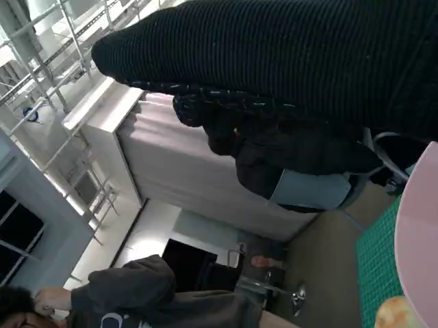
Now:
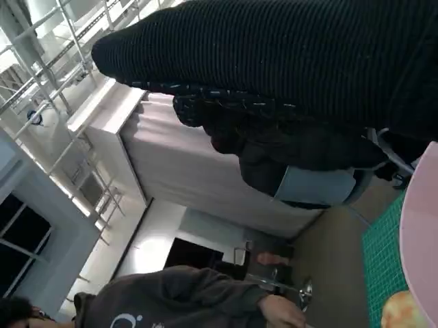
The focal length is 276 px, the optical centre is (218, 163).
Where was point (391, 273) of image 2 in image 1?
[384, 279]
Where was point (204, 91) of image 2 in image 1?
on the gripper
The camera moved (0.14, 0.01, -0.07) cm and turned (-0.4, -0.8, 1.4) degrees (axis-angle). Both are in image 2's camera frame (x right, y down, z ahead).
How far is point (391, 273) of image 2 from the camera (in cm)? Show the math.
Same point in image 1: (384, 279)
Lens distortion: small
Corrected for the turn = (384, 279) rotated by (0.4, 0.8, -1.4) degrees = (392, 274)
Parallax in x = 392 - 391 = 1 px, too small to triangulate
Depth by eye: about 46.5 cm
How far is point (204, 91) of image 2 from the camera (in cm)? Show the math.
Same point in image 1: it moves with the camera, so can't triangulate
Depth by eye: about 7.2 cm
